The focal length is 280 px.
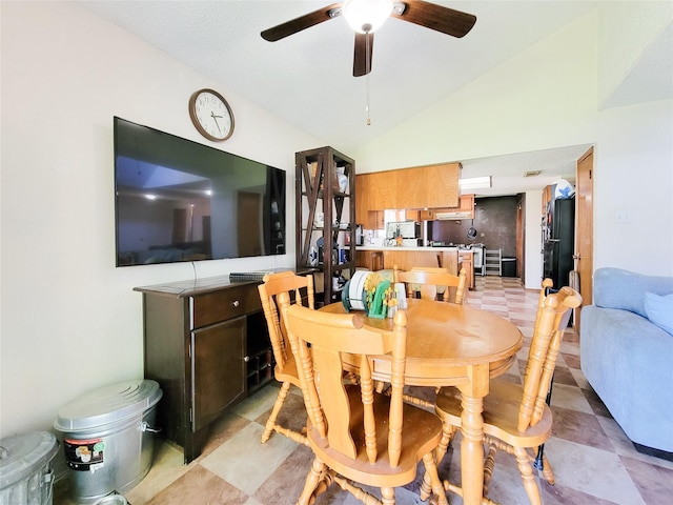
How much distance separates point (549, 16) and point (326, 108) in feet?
7.15

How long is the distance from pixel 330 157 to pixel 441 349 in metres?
2.25

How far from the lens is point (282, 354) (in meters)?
1.56

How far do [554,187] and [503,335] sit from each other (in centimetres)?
401

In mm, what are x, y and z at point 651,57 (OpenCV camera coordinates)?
(2104, -1303, 1885)

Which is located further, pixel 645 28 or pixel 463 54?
pixel 463 54

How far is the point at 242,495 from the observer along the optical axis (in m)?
1.30

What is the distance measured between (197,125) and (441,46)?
221 cm

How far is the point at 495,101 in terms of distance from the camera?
316cm

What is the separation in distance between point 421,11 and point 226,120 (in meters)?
1.58

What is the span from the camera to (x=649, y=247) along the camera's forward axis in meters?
2.62

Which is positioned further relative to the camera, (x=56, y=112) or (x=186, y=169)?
(x=186, y=169)

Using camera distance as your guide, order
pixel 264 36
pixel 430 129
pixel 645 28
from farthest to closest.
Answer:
pixel 430 129
pixel 645 28
pixel 264 36

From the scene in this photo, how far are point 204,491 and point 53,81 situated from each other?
2115 millimetres

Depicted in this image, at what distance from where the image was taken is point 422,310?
1.61 metres

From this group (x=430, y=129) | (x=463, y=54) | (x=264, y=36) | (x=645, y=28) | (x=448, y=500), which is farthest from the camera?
(x=430, y=129)

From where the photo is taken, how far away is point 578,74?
9.13 ft

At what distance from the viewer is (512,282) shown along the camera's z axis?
720cm

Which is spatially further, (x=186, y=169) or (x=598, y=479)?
(x=186, y=169)

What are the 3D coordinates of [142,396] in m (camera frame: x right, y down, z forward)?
(-0.97, 0.72, 1.41)

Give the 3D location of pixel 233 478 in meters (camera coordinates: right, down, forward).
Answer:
(-0.51, 1.11, 1.39)

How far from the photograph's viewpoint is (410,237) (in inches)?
186

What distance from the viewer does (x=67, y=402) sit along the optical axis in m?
1.43
